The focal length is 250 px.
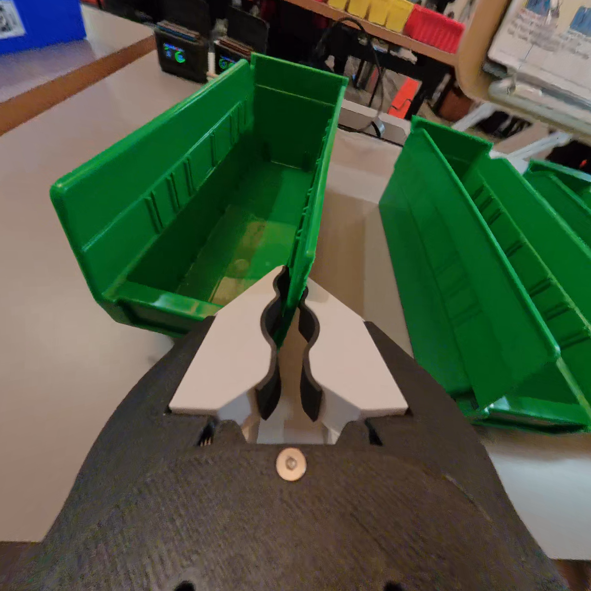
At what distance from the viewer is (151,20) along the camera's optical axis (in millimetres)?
1565

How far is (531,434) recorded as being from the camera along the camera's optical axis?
0.666 ft

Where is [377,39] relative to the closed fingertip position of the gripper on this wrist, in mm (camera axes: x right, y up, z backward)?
(450, 1392, -1212)

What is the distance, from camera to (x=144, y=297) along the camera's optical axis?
0.124 meters

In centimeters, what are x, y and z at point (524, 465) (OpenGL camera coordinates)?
(17.2, -12.8, -18.6)

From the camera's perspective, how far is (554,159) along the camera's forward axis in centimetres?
198.1

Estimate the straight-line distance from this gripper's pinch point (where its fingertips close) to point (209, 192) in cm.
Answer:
11.5

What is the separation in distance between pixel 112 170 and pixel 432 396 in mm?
152

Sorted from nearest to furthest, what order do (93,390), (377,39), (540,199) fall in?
(93,390) → (540,199) → (377,39)

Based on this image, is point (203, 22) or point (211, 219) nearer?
point (211, 219)

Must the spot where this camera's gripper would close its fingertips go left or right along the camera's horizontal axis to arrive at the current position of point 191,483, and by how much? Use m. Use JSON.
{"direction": "left", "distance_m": 0.020}

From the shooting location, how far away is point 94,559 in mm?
39

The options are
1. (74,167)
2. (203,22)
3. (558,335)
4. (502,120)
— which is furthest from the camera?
(502,120)

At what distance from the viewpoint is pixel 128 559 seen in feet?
0.128

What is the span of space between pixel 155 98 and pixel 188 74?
10.7 centimetres

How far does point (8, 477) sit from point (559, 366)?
13.26 inches

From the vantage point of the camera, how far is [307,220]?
0.473ft

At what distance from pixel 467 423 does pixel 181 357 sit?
81 mm

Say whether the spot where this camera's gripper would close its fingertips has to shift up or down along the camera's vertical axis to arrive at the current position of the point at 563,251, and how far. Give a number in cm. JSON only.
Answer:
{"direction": "up", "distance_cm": 2.0}

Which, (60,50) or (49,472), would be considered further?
(60,50)

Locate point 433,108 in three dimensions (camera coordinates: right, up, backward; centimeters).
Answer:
(208.4, 282.4, -375.1)

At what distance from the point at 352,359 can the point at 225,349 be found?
41 millimetres

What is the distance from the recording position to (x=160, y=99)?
361 mm

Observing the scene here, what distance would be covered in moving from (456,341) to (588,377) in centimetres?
9.1

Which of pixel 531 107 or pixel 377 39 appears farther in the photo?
pixel 377 39

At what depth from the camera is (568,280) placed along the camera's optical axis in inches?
7.46

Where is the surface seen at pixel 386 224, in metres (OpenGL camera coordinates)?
(0.114, 0.089, -0.310)
